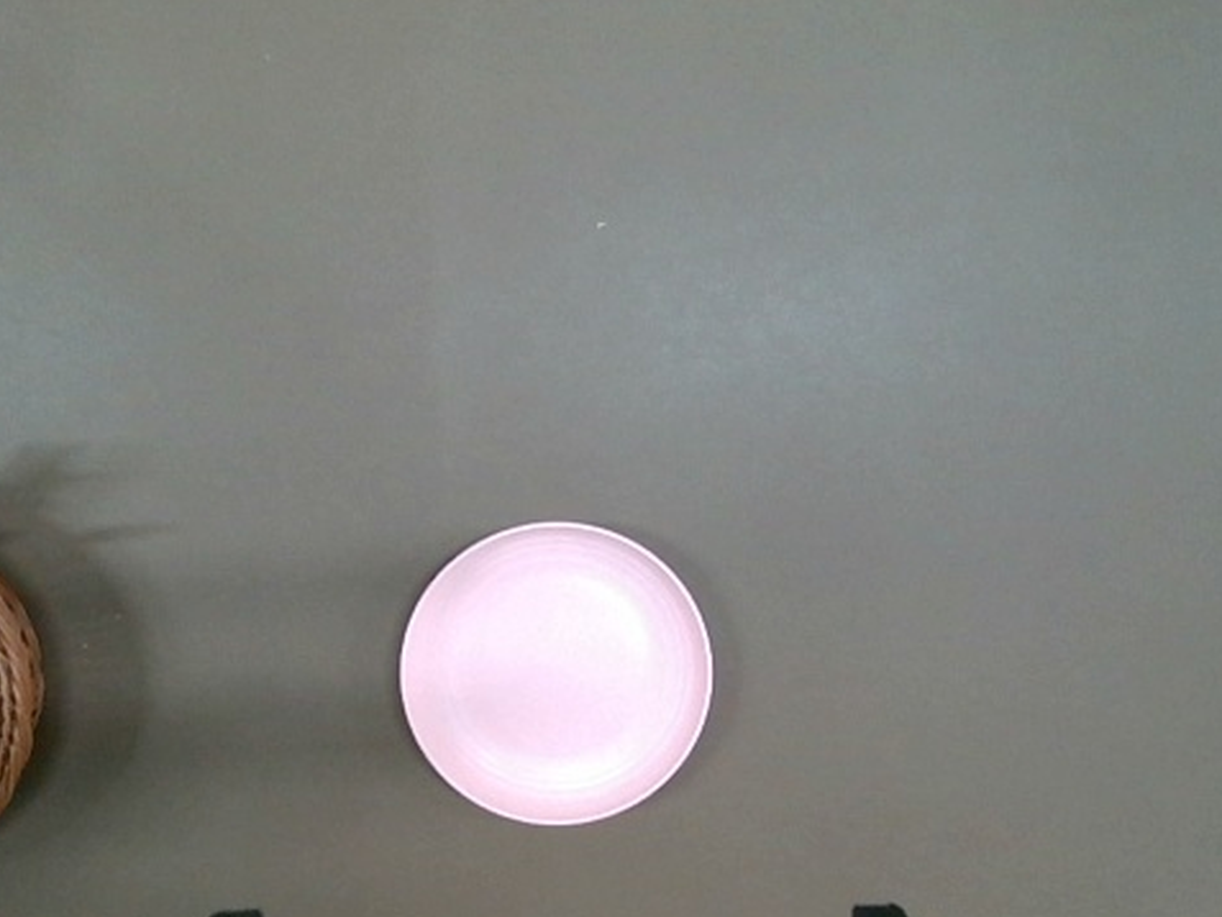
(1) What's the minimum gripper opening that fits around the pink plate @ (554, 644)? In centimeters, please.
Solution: 19.5 centimeters
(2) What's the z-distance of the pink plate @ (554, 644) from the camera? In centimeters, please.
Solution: 64.0 centimeters
